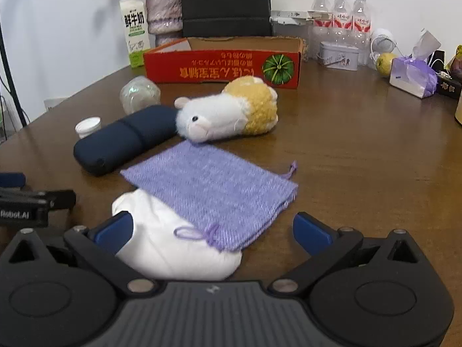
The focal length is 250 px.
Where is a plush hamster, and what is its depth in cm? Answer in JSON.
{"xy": [245, 108], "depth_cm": 26.2}
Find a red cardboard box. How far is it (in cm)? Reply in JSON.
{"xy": [190, 59], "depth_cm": 46.8}
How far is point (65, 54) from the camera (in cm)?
95.9
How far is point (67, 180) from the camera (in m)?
0.252
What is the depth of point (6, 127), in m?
1.394
